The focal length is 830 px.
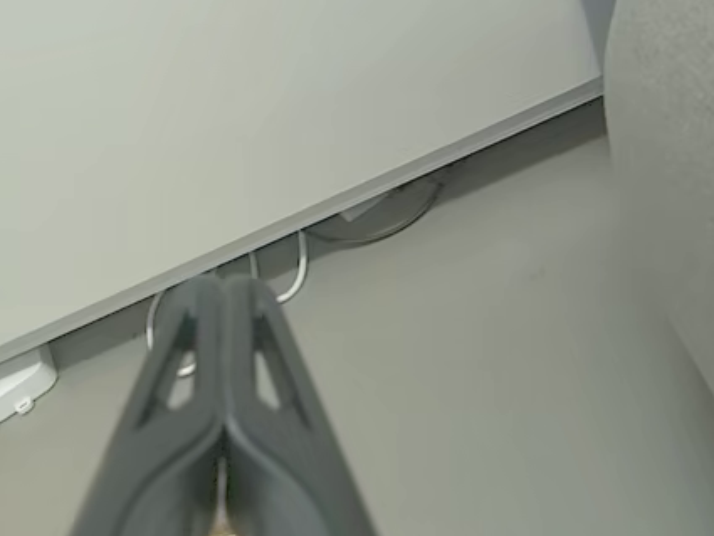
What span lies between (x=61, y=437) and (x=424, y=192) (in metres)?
0.461

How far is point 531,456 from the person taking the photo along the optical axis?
634 millimetres

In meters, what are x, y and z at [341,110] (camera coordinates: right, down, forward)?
(-0.016, -0.143, 0.747)

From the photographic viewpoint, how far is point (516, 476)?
62.9cm

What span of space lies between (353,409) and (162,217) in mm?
259

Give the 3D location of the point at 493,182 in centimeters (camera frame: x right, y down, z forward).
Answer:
(13.5, -8.8, 86.7)

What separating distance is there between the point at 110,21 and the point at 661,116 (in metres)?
0.442

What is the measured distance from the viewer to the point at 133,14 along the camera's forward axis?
651 mm

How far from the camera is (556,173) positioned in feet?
2.763

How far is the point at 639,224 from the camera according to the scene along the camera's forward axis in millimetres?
504

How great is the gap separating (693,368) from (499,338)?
0.490ft

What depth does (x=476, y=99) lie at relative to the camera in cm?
77.0

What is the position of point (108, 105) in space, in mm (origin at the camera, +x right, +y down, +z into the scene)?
(-218, -143, 696)

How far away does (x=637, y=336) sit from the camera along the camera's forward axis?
678 mm

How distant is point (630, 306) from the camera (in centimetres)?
69.9

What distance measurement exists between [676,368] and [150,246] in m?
0.474

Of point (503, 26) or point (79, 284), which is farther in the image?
point (79, 284)

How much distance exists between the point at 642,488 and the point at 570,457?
5.3 cm

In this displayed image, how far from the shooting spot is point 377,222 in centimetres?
88.2
